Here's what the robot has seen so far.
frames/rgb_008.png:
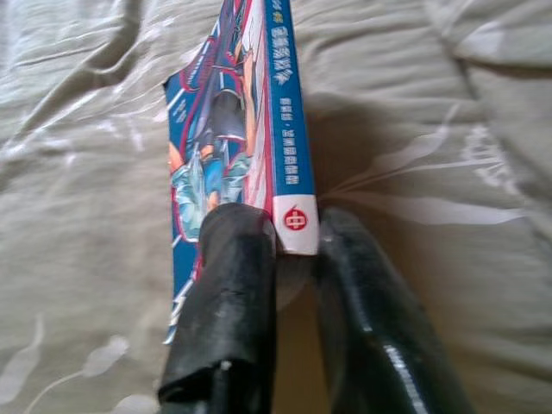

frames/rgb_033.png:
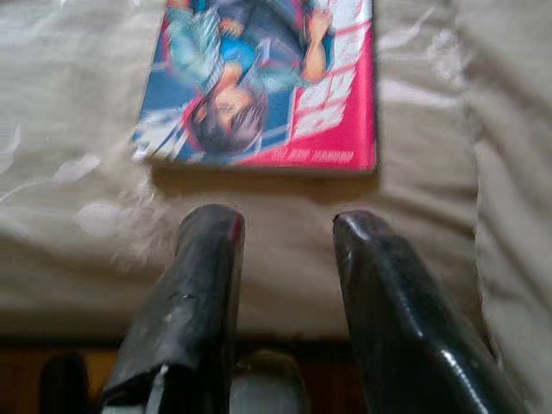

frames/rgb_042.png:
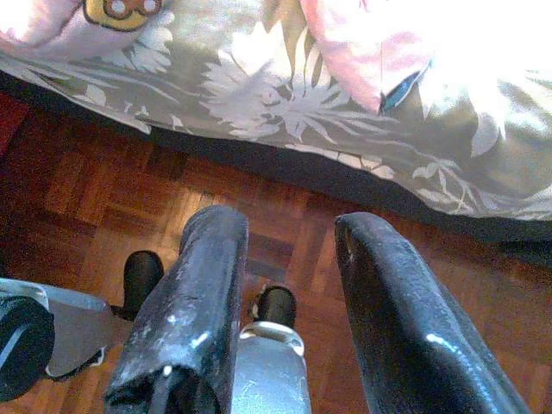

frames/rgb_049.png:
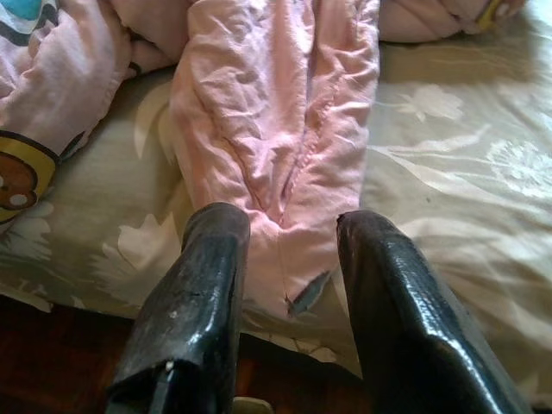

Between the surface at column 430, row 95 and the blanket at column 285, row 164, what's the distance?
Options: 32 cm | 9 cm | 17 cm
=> 17 cm
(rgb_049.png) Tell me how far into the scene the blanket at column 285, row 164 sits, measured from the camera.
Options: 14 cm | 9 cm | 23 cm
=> 23 cm
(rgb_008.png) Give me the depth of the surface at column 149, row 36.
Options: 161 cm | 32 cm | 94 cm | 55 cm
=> 32 cm
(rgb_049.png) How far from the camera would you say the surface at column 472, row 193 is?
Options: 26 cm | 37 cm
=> 26 cm
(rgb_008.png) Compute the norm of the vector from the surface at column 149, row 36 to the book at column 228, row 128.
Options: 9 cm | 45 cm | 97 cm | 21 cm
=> 21 cm
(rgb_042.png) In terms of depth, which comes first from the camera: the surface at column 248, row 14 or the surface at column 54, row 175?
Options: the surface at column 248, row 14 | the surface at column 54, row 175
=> the surface at column 248, row 14
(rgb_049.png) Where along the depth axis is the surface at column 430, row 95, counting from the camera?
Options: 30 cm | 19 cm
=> 30 cm
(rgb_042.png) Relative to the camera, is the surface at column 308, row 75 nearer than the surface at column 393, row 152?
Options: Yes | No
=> Yes
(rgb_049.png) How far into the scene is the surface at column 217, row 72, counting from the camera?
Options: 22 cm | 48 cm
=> 22 cm
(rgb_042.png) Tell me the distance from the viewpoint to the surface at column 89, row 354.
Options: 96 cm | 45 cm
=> 45 cm
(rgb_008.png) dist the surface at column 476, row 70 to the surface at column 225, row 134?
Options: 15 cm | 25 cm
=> 15 cm
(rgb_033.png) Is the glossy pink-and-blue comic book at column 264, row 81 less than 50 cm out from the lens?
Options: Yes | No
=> Yes
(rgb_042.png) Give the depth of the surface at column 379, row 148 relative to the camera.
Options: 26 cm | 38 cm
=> 38 cm
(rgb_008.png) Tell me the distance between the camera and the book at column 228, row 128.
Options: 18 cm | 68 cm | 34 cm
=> 18 cm
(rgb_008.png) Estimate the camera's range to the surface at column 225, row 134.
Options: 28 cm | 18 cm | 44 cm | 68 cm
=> 18 cm
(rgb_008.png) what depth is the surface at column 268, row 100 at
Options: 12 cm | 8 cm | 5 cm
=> 12 cm
